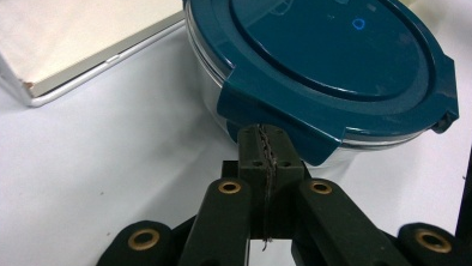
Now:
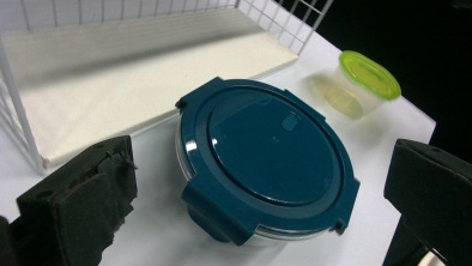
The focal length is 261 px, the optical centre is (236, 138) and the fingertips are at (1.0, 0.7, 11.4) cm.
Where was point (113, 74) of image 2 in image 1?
out of view
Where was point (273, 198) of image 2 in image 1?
[351, 90]
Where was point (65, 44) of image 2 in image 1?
out of view
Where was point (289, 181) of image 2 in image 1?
[364, 69]
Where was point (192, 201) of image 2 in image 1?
[232, 113]
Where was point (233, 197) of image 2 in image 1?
[294, 93]
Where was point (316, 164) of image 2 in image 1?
[393, 45]
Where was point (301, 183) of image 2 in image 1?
[381, 70]
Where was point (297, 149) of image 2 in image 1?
[362, 28]
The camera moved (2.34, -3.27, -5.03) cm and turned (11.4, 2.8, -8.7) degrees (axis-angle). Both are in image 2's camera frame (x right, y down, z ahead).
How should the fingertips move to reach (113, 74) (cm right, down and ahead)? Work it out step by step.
Same point in image 1: out of view, so can't triangulate
Depth by eye ≈ 26.6 cm
Right of the camera = (x − centre x) × depth / focal length = (113 − 236) × 26.6 / 261 = -12.5 cm
Down from the camera = (y − centre y) × depth / focal length = (74 − 138) × 26.6 / 261 = -6.5 cm
From the fingertips = (right, down, depth) − fingertips = (-12.5, -6.5, 26.6) − (1.0, 0.7, 11.4) = (-13.5, -7.2, 15.2) cm
Between the fingers? no
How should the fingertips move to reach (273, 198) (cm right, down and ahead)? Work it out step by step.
Same point in image 1: (351, 90)
Lens distortion: small
Corrected for the turn = (351, 90) rotated by (-11.4, -2.8, 8.7) degrees = (337, 159)
Parallax in x = 337 − 273 = 64 px
Pixels from centre = 337 − 236 = 101 px
Depth = (focal length × move right − pixels from centre × move ahead) / parallax = (261 × 2.34 − 101 × (-5.03)) / 64 = (610.74 − (-508.03)) / 64 = 1118.77 / 64 = 17.5 cm
Right of the camera = (x − centre x) × depth / focal length = (273 − 236) × 17.5 / 261 = 2.5 cm
Down from the camera = (y − centre y) × depth / focal length = (198 − 138) × 17.5 / 261 = 4.0 cm
From the fingertips = (right, down, depth) − fingertips = (2.5, 4.0, 17.5) − (1.0, 0.7, 11.4) = (1.5, 3.3, 6.1) cm
Between the fingers? no
